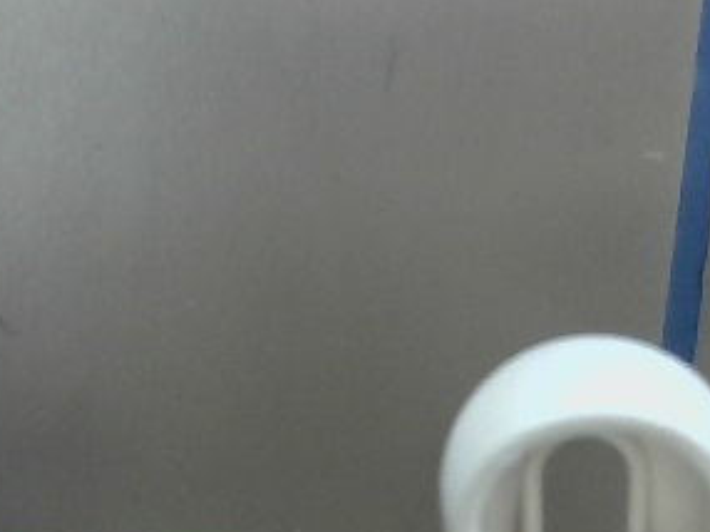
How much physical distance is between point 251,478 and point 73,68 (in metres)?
0.116

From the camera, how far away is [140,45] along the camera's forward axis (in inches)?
12.16

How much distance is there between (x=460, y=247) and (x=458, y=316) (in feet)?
0.061

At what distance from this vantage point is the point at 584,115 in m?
0.302

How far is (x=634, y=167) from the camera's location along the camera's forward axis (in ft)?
0.991

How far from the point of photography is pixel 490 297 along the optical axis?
0.307 meters

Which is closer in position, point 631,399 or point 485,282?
point 631,399

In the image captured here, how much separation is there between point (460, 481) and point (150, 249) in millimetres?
208

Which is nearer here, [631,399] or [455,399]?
[631,399]

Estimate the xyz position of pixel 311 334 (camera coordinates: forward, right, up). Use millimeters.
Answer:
(311, -12, -18)

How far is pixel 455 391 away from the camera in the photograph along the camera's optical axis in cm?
31.0

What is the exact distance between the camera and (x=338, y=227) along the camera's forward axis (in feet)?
1.013

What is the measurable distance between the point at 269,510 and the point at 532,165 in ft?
0.387

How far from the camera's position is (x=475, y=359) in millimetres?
309

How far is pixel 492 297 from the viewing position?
30.7 centimetres

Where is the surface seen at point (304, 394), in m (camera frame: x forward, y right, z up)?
(0.313, -0.014, -0.035)

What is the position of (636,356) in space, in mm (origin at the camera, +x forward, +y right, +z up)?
(115, 29, -9)

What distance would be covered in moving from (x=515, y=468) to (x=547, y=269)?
0.186 m

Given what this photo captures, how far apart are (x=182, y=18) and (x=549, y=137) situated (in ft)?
0.324

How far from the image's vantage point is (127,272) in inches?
12.35
